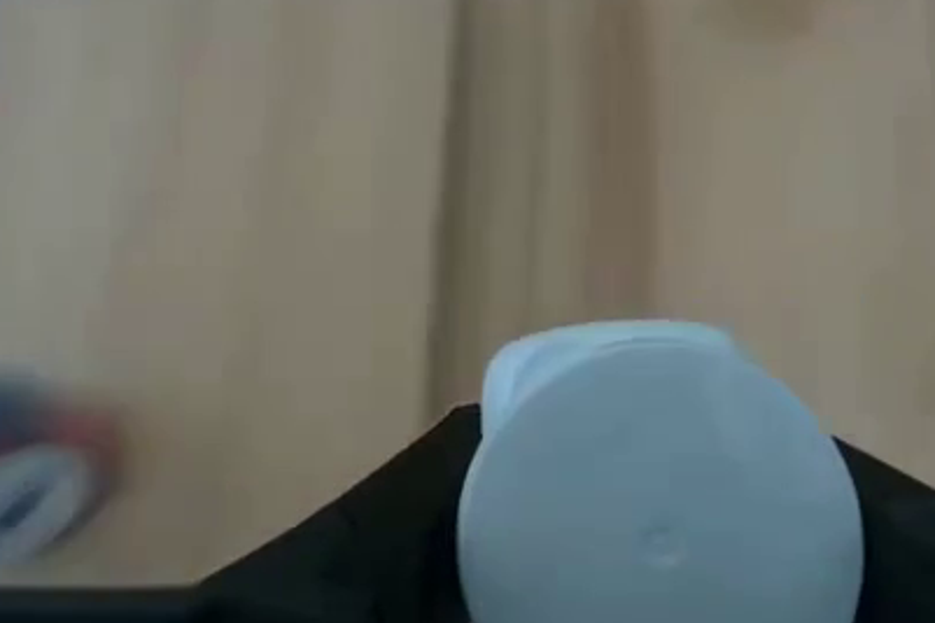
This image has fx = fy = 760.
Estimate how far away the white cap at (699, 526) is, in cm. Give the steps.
Actual span: about 3.8 cm
Edge pixels: (460, 526), (859, 526)
Span in pixels = 859 - 460 = 399 px
Distance from the camera = focal length * actual span / span in pixels = 760 * 3.8 / 399 = 7.2 cm
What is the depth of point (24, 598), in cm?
3.5
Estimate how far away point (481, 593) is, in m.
0.070
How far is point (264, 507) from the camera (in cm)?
24.6
